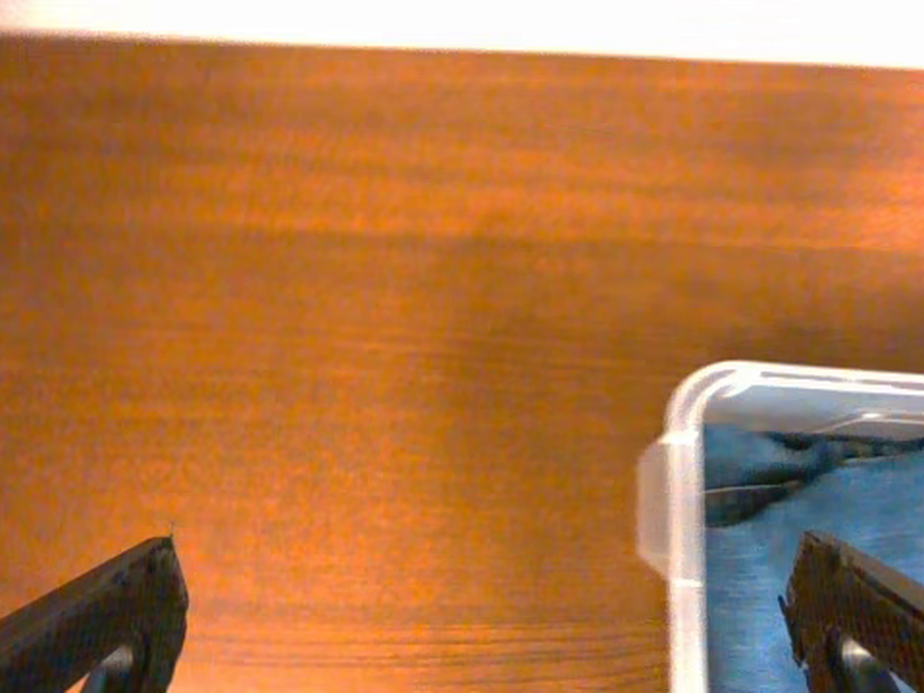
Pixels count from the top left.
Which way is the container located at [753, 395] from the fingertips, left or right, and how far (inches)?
right by 4 in

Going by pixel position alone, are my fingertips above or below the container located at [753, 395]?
below

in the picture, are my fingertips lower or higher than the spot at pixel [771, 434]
lower

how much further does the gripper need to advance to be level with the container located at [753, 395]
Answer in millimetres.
157 mm

